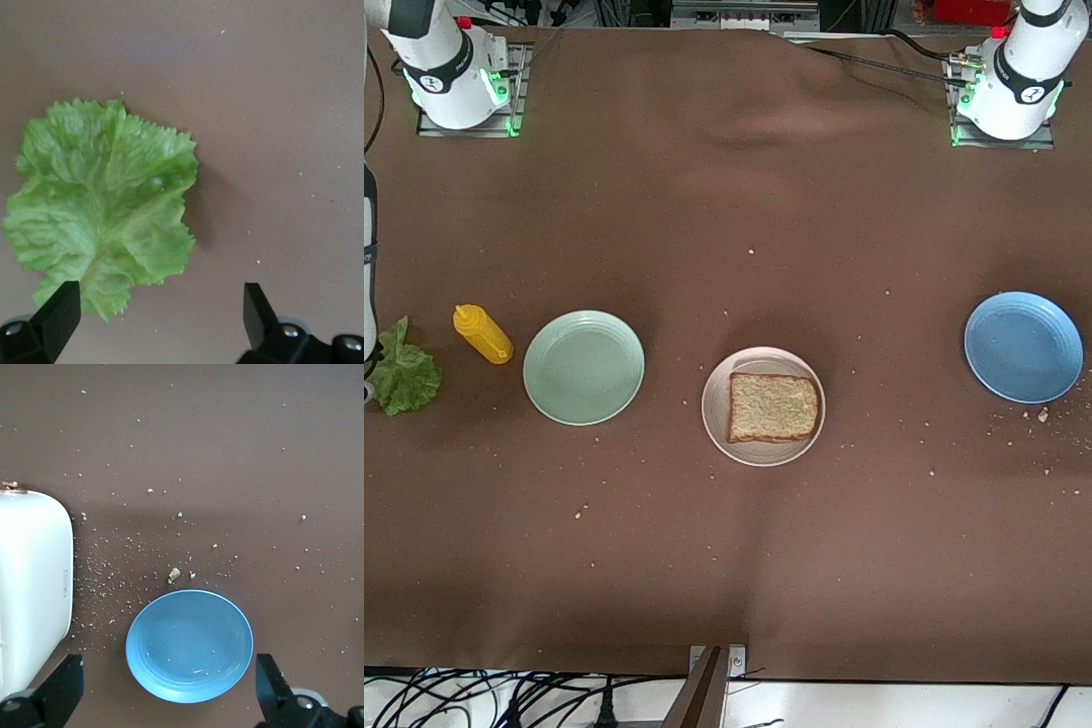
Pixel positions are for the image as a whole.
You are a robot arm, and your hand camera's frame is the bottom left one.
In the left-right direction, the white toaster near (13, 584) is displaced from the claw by 15.4 cm left.
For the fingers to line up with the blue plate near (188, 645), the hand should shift 0.9 cm right.
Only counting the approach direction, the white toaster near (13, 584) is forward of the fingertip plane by 10.9 cm.
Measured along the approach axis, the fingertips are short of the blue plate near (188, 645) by 29.8 cm.
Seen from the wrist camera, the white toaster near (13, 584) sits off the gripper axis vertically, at 2.0 cm up.
